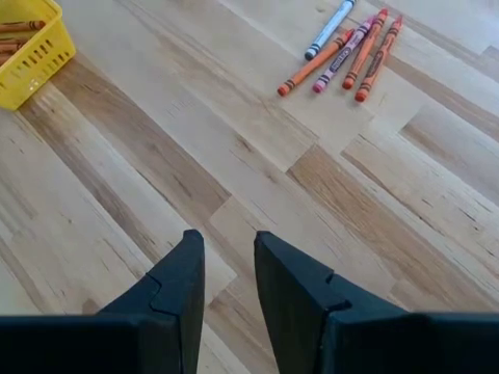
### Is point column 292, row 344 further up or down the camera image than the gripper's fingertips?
Point column 292, row 344 is further down in the camera image.

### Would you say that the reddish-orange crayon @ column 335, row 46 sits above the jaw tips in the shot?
Yes.

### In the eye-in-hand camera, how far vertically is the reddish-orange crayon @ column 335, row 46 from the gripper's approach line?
Around 6.9 cm up, I think.

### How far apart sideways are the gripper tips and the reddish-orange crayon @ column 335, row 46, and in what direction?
Close to 10.9 cm right.

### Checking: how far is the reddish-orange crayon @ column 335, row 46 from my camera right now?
The depth is 30.2 cm.

